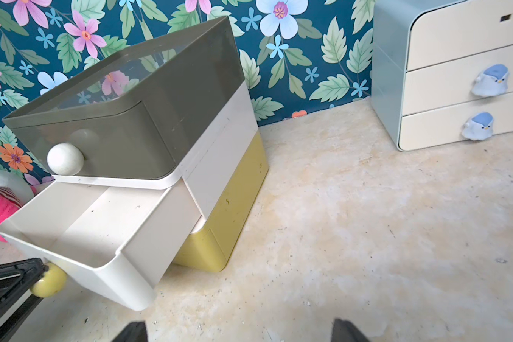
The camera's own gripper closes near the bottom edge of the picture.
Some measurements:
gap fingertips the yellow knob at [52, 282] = 0.210 m
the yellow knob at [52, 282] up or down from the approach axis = down
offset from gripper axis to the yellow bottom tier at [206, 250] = left 0.030 m, then down 0.095 m
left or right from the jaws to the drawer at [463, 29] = right
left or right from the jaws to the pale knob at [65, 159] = left
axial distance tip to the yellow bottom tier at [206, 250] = 0.164 m
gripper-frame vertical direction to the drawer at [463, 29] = up
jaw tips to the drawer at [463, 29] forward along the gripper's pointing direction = 0.250 m
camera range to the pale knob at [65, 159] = 0.230 m
